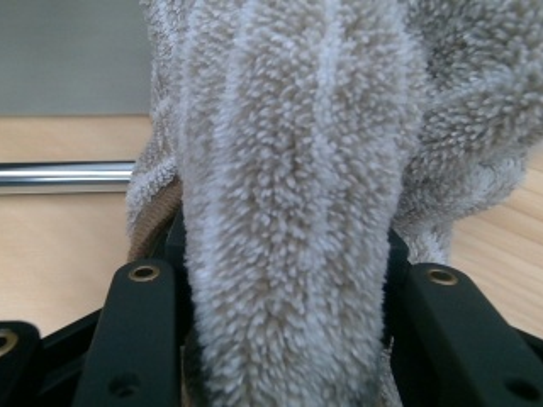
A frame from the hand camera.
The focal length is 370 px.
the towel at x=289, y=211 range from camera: 0.06 meters
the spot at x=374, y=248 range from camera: 0.07 meters
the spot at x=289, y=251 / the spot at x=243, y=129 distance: 0.02 meters
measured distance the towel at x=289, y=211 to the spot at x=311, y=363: 0.03 meters
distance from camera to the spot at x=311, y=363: 0.06 meters
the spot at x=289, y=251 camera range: 0.06 meters
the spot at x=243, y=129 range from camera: 0.06 meters
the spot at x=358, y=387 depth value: 0.07 meters
